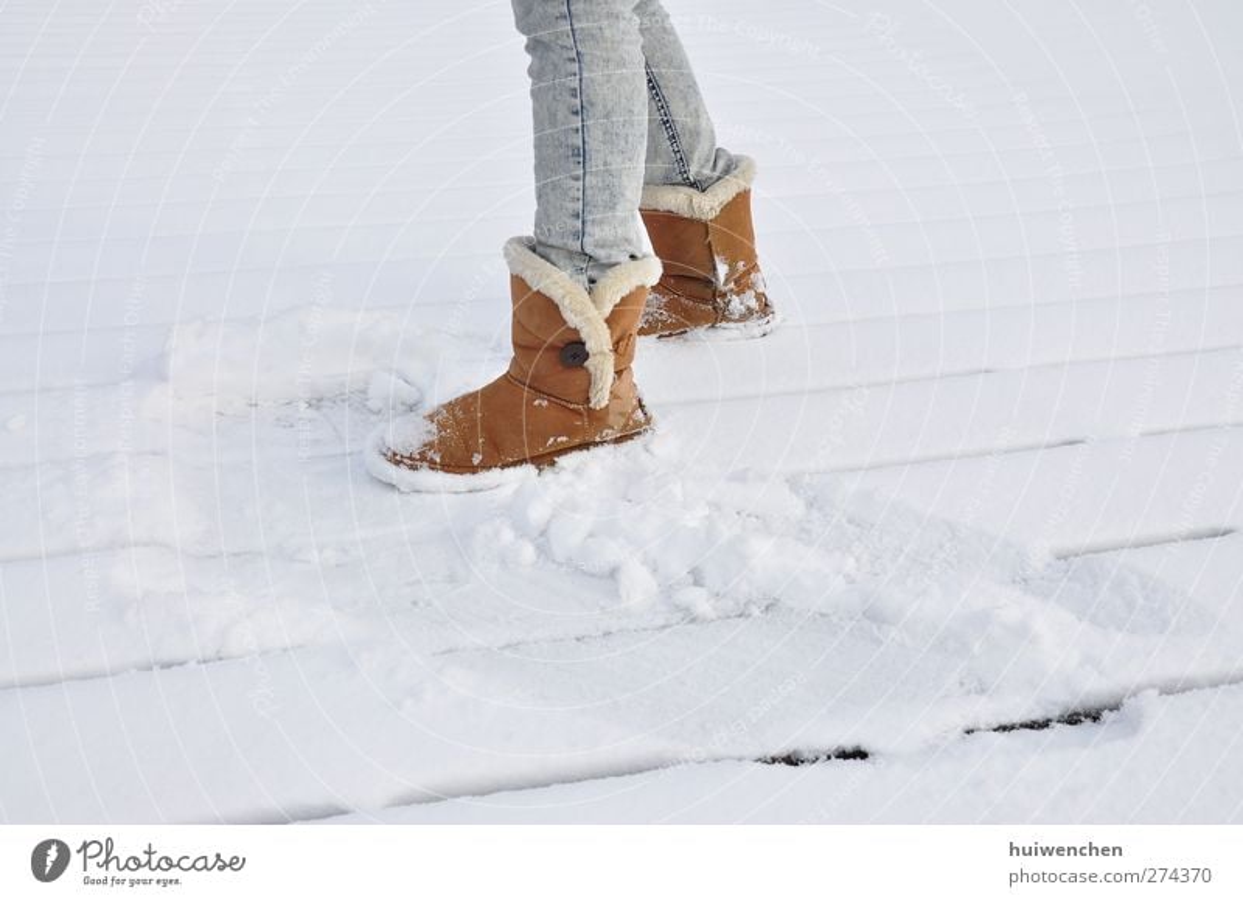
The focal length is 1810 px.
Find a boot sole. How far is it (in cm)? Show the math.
Position in the image: (470, 480)
Endpoints: (373, 474), (650, 431)
Size in the image = √((650 - 373)² + (474 - 431)²) = 280 px
Physical size ≈ 26.5 cm
Depth = focal length × physical size / size in the image = 1810 × 26.5 / 280 = 171.3 cm
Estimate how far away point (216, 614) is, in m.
1.518
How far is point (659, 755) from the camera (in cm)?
139.7
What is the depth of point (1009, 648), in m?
1.465
